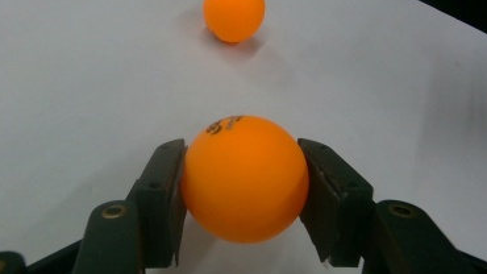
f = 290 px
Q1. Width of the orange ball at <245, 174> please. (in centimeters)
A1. approx. 3.4 cm

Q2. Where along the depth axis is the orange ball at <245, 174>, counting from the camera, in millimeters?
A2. approx. 65 mm

